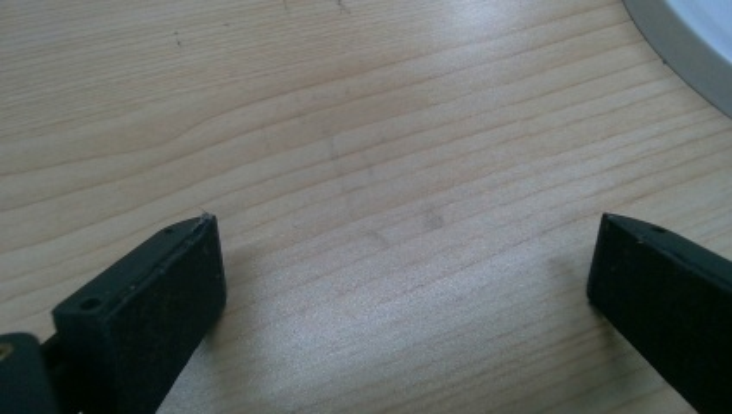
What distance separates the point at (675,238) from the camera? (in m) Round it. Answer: 0.07
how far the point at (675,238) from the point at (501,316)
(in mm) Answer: 47
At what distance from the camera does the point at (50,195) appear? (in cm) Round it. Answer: 12
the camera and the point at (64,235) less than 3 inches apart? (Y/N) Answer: N
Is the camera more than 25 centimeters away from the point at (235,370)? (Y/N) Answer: N
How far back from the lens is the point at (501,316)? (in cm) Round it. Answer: 11
